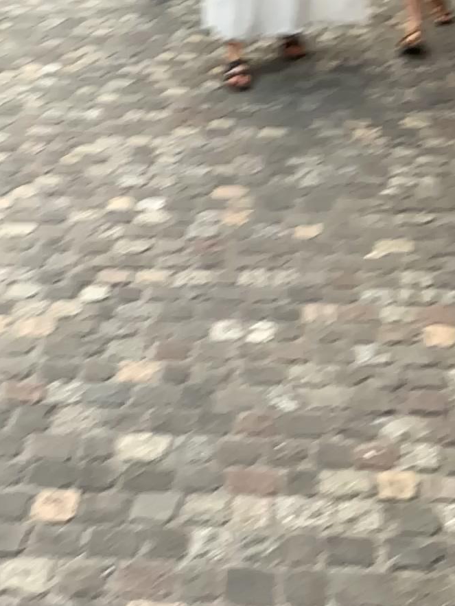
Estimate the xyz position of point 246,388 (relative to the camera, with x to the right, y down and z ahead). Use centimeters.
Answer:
(4, 19, 251)

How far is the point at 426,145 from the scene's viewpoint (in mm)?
3838

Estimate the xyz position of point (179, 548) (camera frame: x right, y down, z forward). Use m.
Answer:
(-0.09, 0.45, 2.05)

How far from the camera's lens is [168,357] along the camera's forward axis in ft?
8.64

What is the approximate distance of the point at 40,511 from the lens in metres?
2.14

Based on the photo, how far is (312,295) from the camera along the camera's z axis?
288cm

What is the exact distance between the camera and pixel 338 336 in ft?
8.85

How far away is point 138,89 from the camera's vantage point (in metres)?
4.49

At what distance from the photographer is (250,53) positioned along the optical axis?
4624 mm

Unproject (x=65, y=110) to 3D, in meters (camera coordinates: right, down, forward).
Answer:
(-0.64, -0.76, 4.29)

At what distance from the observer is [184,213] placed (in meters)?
3.38

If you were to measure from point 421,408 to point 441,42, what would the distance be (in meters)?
2.86

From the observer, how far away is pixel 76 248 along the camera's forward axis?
3.17 meters
